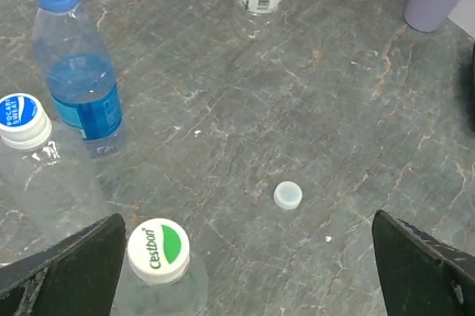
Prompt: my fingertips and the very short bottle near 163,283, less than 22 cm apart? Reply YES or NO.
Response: YES

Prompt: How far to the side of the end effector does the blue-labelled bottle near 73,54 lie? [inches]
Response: 5.9 in to the left, roughly.

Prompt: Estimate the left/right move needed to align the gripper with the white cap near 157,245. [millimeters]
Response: Roughly 48 mm to the left.

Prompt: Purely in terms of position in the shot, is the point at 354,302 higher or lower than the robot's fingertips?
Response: The point at 354,302 is lower in the shot.

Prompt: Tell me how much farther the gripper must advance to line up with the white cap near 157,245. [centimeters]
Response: Approximately 3.1 cm.

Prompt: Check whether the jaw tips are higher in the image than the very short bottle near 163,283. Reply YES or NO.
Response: YES.

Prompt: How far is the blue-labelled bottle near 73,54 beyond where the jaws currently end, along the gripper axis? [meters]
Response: Something like 0.223 m.

